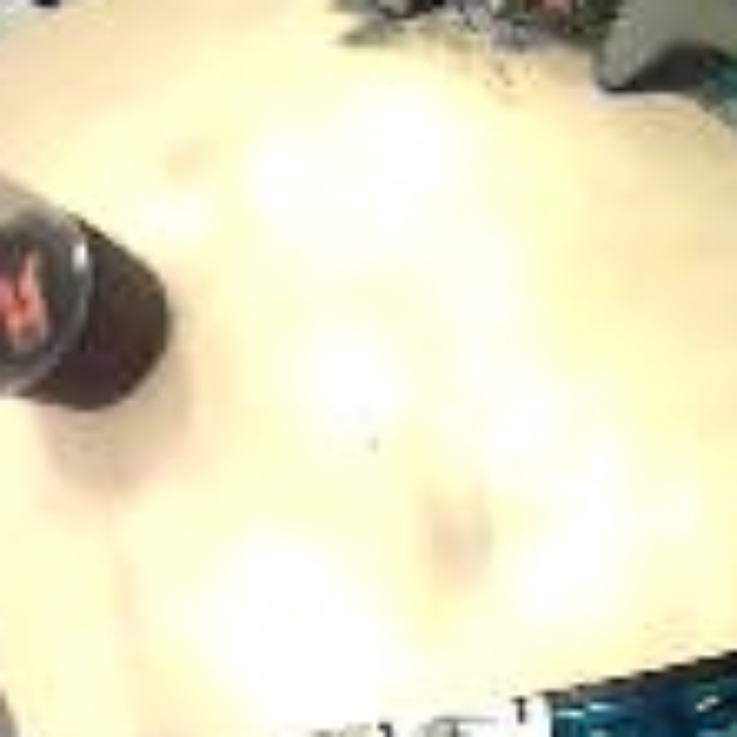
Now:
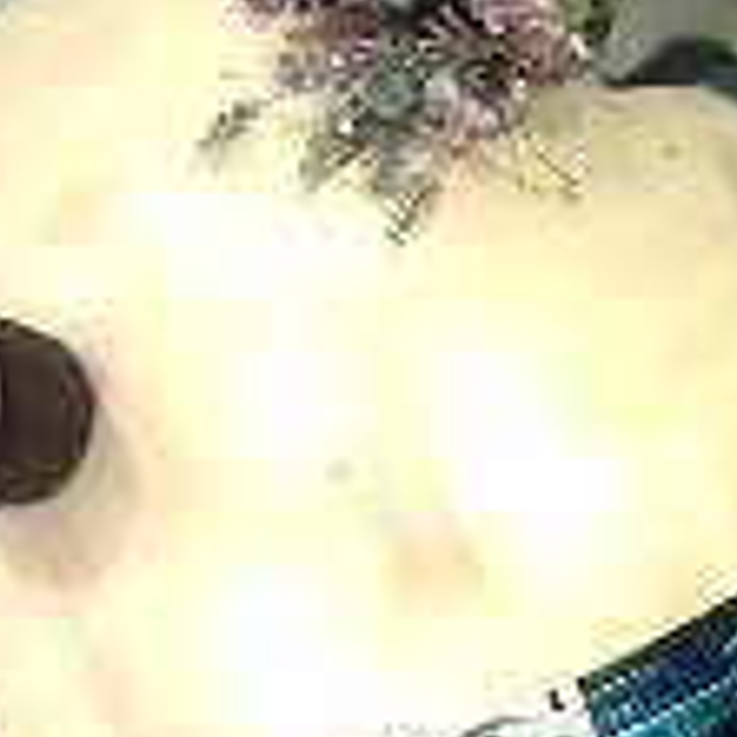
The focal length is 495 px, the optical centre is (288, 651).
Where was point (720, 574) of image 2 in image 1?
[710, 630]
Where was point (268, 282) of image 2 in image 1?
[356, 261]
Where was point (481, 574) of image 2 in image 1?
[483, 573]
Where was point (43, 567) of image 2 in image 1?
[86, 472]
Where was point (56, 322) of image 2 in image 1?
[151, 249]
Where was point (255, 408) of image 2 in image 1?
[315, 372]
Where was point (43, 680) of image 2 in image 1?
[57, 576]
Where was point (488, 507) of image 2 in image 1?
[504, 515]
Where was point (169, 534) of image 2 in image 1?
[208, 468]
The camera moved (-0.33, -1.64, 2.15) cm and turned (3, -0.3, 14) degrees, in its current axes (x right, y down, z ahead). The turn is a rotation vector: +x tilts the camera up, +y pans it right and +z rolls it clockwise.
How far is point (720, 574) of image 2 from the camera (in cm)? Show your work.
Same point in image 1: (710, 630)
Lens distortion: too large to triangulate
Estimated depth ≈ 25.5 cm
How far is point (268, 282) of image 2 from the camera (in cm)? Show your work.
Same point in image 1: (356, 261)
Lens distortion: too large to triangulate
Estimated depth ≈ 25.0 cm
